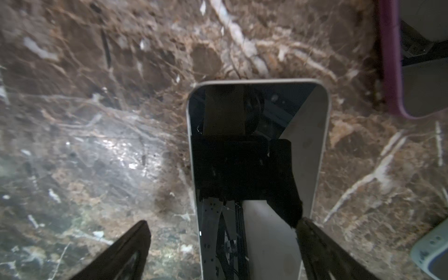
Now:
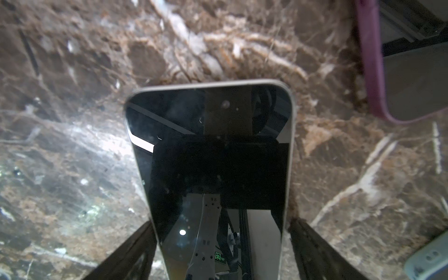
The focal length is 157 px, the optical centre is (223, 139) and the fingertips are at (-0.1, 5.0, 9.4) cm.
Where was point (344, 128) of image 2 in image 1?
[364, 124]
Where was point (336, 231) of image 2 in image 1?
[353, 218]
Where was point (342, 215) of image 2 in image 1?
[359, 202]
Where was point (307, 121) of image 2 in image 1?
[334, 117]
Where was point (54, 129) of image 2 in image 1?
[114, 116]
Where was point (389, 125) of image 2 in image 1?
[400, 122]
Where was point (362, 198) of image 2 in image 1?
[376, 186]
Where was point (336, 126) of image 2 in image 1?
[357, 122]
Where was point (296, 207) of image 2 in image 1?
[320, 193]
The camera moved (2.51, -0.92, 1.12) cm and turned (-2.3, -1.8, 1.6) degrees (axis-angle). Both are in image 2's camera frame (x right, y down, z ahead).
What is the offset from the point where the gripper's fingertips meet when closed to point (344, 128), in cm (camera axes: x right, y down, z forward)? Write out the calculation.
Match in image 1: (364, 124)
Lens distortion: small
Corrected for the turn = (364, 124) rotated by (2.3, 1.8, -1.6) degrees = (373, 113)
Shift in x = 373 - 344 = 29 px
Pixels from centre = 373 - 223 = 150 px
Depth = (focal length * move right - pixels from centre * move ahead) / shift = (157 * 2.51 - 150 * 1.12) / 29 = (394.07 - 168) / 29 = 226.07 / 29 = 7.8 cm
Right of the camera = (x - centre x) * depth / focal length = (344 - 223) * 7.8 / 157 = 6.0 cm
Down from the camera = (y - centre y) * depth / focal length = (128 - 139) * 7.8 / 157 = -0.5 cm
From the fingertips = (right, down, depth) - fingertips = (6.0, -0.5, 7.8) - (-0.1, 5.0, 9.4) = (6.1, -5.5, -1.6) cm
Between the fingers? no
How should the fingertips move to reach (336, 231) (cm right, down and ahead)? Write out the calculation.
Match in image 1: (353, 218)
Lens distortion: small
Corrected for the turn = (353, 218) rotated by (2.3, 1.8, -1.6) degrees = (361, 209)
Shift in x = 361 - 336 = 25 px
Pixels from centre = 361 - 223 = 138 px
Depth = (focal length * move right - pixels from centre * move ahead) / shift = (157 * 2.51 - 138 * 1.12) / 25 = (394.07 - 154.56) / 25 = 239.51 / 25 = 9.6 cm
Right of the camera: about 6.9 cm
Down from the camera: about 5.3 cm
From the fingertips = (right, down, depth) - fingertips = (6.9, 5.3, 9.6) - (-0.1, 5.0, 9.4) = (7.0, 0.3, 0.2) cm
Between the fingers? no
